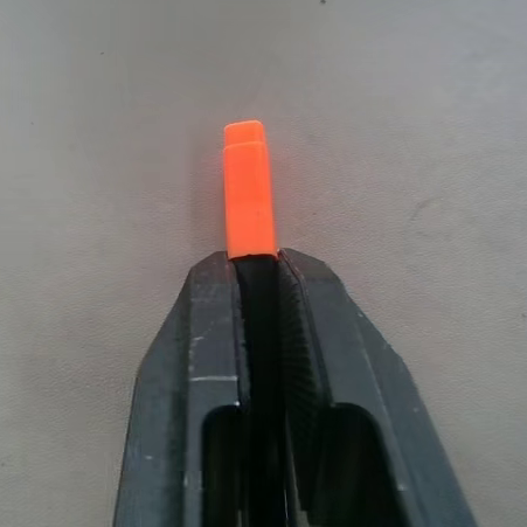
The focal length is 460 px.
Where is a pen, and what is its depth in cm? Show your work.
Location: (250, 206)
Edge pixels: (224, 190), (272, 187)
Size in the image = sqrt((272 - 224)**2 + (190 - 187)**2) = 48 px
True size ~ 1.0 cm
Distance = focal length * true size / size in the image = 460 * 1.0 / 48 = 9.6 cm
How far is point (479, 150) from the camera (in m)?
0.106
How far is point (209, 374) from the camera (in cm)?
6.3
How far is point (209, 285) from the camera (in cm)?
7.7
